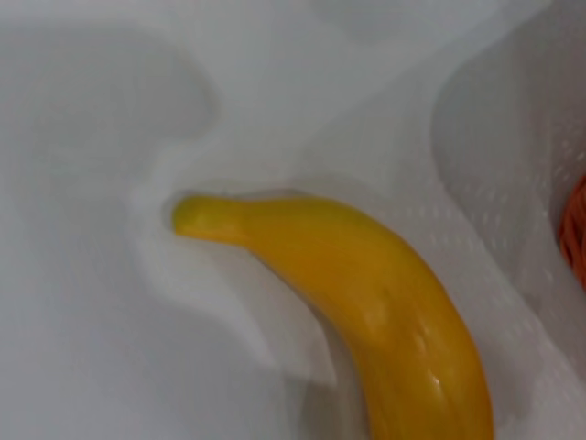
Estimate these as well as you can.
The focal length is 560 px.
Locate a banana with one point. (394,303)
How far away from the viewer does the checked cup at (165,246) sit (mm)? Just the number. not in view
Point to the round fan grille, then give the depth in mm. no round fan grille in this image
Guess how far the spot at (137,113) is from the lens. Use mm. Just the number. 186
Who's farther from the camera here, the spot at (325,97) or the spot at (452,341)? spot at (325,97)
